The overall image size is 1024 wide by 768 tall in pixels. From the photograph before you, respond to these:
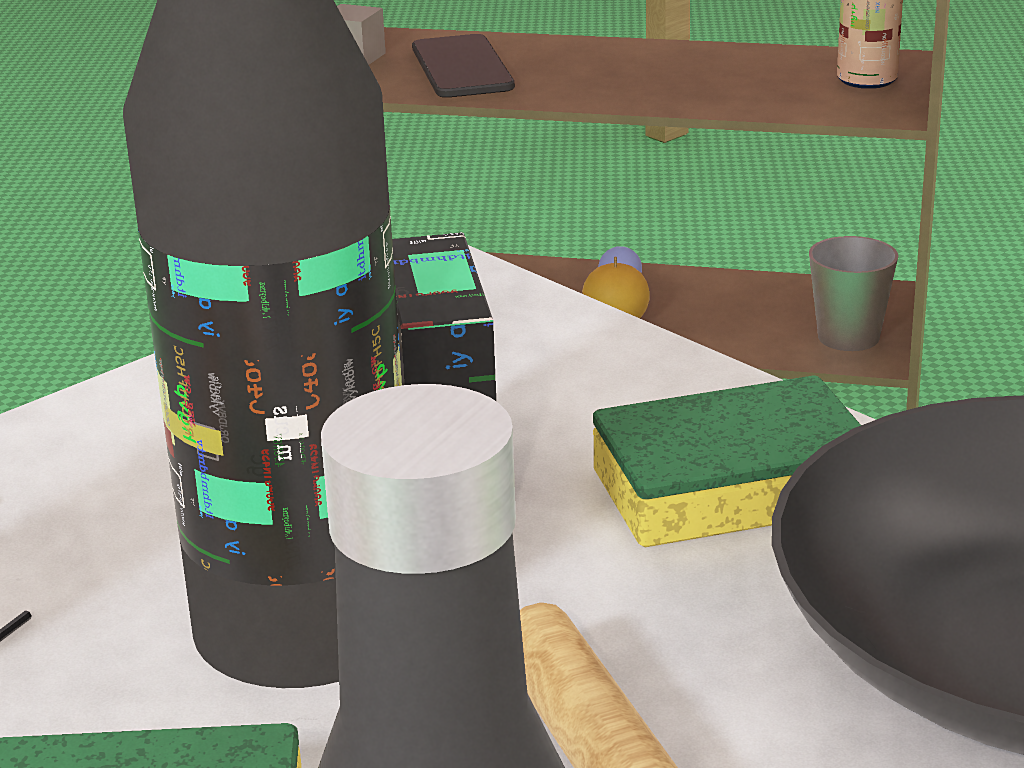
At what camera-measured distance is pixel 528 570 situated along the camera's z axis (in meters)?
0.681

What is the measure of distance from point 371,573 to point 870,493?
39.7 centimetres

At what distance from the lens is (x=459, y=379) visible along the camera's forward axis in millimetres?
661

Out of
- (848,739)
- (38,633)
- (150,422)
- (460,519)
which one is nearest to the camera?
(460,519)

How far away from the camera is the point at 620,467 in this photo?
27.49 inches

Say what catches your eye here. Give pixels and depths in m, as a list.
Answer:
- sponge (711, 455): 0.694 m

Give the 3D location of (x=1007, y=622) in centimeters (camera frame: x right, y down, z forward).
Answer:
(16.3, 7.9, 63.8)

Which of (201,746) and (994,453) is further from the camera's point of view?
(994,453)

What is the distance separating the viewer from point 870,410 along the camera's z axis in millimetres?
2160

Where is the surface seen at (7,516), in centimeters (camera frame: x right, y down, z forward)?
(-18.8, 4.9, 72.4)

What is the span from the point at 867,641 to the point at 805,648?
0.025 meters

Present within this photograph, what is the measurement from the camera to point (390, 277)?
0.591 m

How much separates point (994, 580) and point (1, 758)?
33.0 centimetres

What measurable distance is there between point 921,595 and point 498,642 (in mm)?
370

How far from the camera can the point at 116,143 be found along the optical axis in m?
2.965

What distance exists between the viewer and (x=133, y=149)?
558 mm

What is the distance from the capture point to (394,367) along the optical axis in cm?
60.3

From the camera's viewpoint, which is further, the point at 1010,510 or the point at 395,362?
the point at 1010,510
